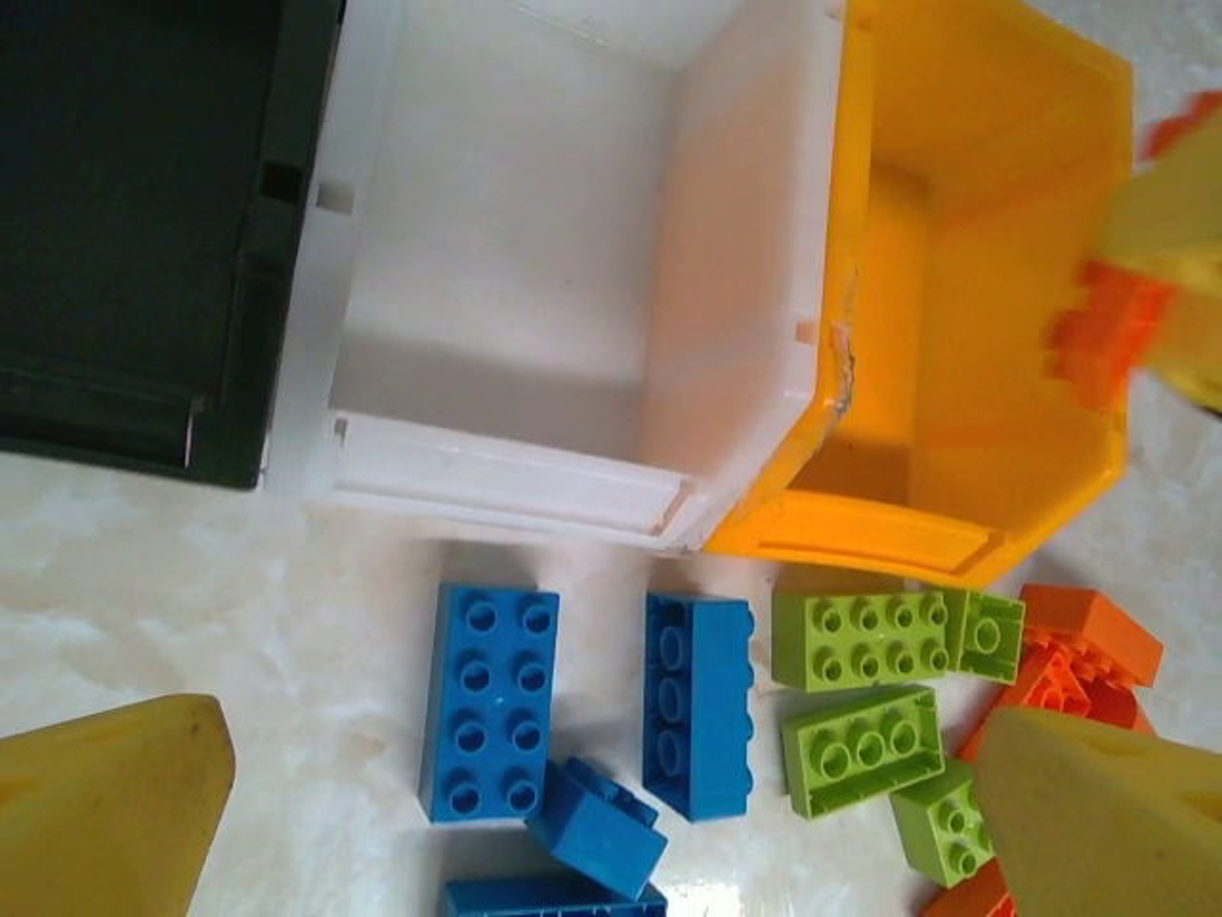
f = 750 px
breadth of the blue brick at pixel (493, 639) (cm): 3.3
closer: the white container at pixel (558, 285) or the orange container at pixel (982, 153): white container
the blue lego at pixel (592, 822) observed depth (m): 0.204
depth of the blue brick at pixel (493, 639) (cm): 21.0
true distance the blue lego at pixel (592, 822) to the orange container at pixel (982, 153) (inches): 10.8
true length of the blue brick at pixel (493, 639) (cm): 6.3
